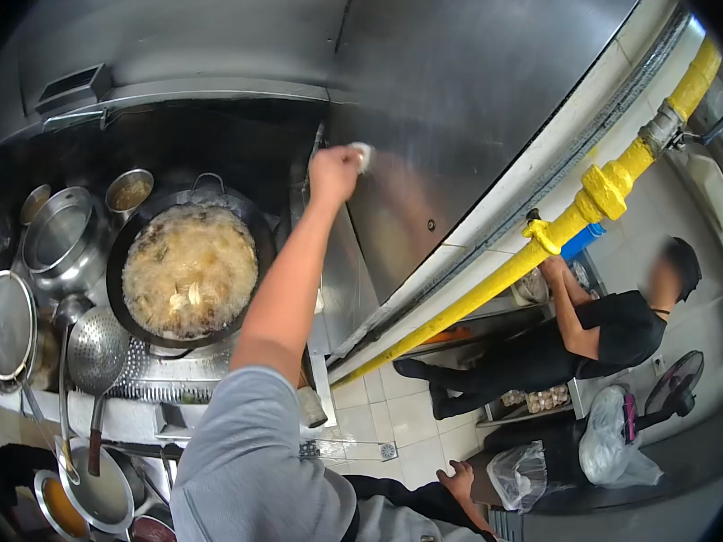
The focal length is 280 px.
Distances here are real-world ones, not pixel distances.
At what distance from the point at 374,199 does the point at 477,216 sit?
0.315 meters

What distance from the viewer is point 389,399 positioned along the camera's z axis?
1.409 metres

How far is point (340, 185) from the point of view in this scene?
1.296 ft

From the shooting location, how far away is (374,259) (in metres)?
0.580

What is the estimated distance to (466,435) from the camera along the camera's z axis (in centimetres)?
144.2

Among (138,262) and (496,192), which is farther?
(138,262)

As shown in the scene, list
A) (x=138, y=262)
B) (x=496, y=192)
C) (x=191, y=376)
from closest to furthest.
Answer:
(x=496, y=192) < (x=138, y=262) < (x=191, y=376)

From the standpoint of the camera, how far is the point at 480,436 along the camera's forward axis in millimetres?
1444

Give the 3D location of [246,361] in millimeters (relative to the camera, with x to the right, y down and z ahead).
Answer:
(-139, 108, 303)

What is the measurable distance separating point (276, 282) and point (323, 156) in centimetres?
20.0

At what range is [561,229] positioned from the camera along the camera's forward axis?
0.232m

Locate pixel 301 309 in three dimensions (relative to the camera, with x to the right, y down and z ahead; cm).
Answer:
(-7.7, 4.9, 34.9)

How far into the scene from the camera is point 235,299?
58.0 cm

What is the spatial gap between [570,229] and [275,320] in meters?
0.351

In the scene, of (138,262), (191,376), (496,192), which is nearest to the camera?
(496,192)

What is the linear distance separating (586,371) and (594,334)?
0.517 feet

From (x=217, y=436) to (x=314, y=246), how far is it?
0.877 ft

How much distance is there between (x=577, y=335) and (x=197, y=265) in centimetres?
109.9

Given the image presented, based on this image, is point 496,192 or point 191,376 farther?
point 191,376

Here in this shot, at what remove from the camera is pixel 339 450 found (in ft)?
3.939

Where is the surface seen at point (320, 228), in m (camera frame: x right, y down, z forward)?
(-0.056, -0.058, 0.378)

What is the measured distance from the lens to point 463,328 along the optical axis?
166.0cm
